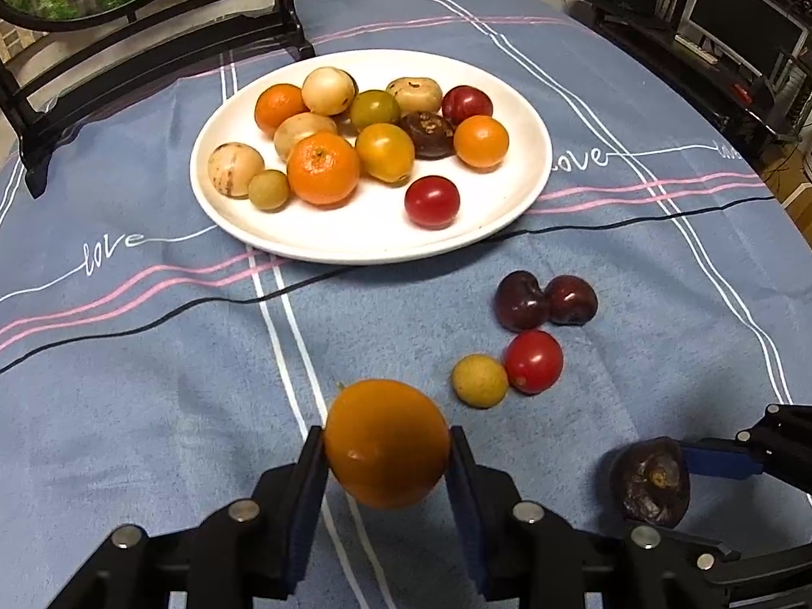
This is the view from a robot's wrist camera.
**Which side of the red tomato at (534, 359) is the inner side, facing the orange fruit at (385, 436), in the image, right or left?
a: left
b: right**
a

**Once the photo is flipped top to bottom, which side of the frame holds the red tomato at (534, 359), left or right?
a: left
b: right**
b

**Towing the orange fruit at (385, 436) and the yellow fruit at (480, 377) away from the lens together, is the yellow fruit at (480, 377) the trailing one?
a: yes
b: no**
b

